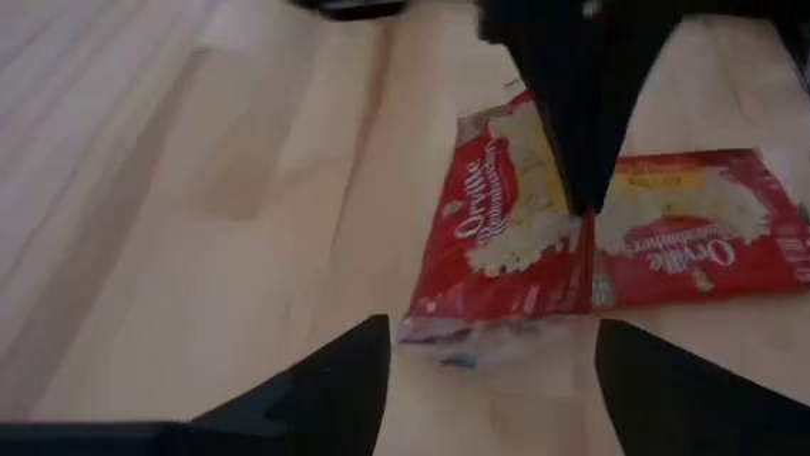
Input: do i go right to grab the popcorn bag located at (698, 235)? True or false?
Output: true
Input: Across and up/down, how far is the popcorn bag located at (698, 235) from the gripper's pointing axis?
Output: right by 132 mm / down by 24 mm
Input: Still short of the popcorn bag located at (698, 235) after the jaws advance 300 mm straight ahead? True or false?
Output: false
